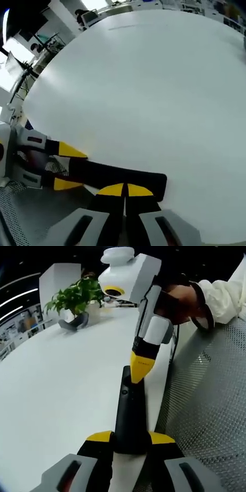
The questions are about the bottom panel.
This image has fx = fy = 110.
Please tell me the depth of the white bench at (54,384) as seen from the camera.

Depth: 19.8 cm.

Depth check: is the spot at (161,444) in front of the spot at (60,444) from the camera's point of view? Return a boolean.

true

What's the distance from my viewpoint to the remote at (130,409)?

13.2 cm from the camera.

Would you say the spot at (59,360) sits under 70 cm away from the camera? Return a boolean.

true

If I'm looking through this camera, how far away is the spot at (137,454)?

Estimated at 9.2 cm.

